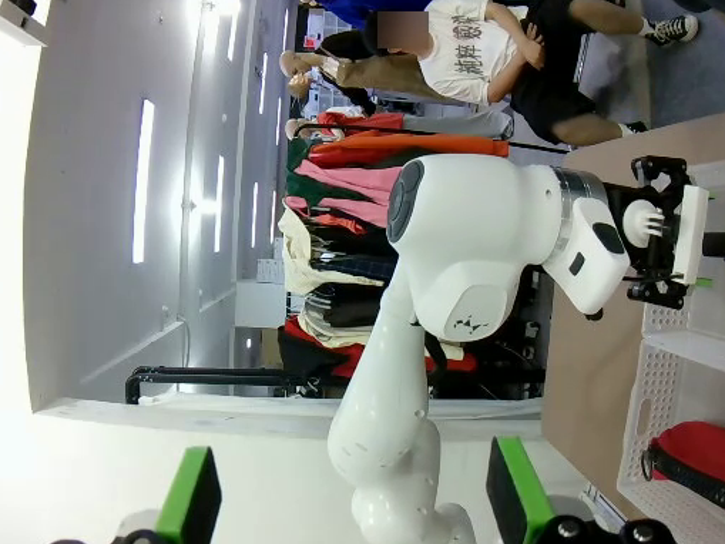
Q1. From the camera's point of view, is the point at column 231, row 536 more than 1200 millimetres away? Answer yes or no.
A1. Yes.

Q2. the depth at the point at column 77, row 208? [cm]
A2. In this image, the depth of the point at column 77, row 208 is roughly 212.3 centimetres.

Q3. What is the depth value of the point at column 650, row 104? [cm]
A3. From the lens, the point at column 650, row 104 is about 187.6 centimetres away.

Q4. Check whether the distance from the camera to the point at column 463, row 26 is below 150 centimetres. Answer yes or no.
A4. No.

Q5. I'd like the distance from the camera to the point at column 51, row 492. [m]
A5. The camera sees the point at column 51, row 492 at a depth of 1.678 metres.

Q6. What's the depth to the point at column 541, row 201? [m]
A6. The point at column 541, row 201 appears at a camera distance of 0.396 metres.

